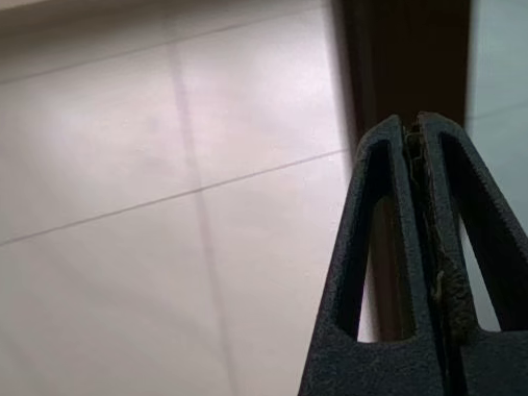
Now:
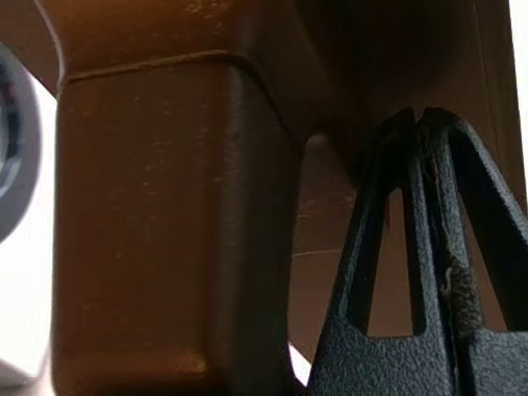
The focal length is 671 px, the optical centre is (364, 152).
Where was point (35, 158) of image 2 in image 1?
out of view
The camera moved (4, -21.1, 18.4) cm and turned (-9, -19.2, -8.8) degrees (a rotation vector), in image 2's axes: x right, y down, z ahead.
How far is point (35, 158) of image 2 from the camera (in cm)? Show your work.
In image 1: out of view, so can't triangulate
Depth by eye: about 119.5 cm
